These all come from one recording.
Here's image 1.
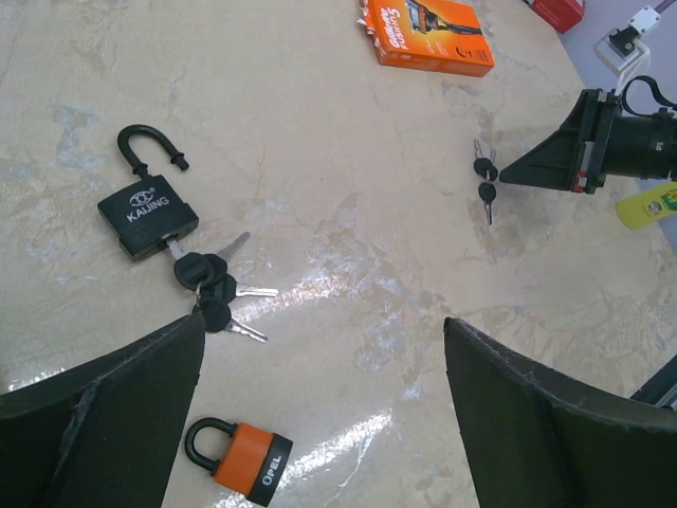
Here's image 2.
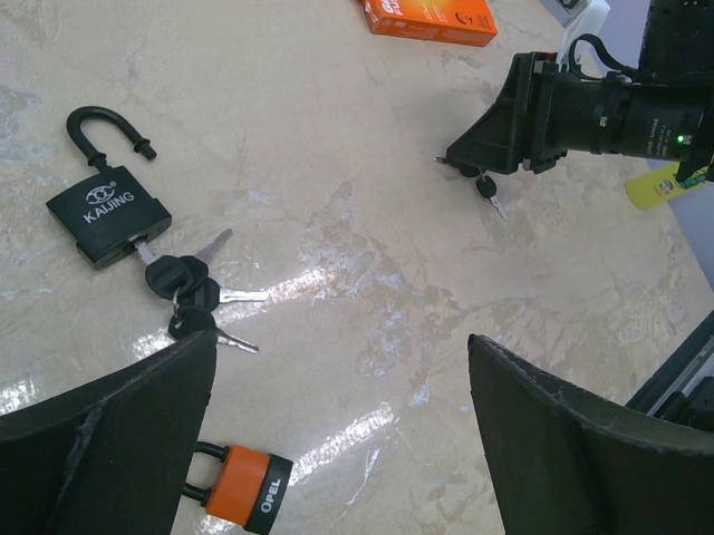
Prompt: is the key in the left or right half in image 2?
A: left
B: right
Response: A

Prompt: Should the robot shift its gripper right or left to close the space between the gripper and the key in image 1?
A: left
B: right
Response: A

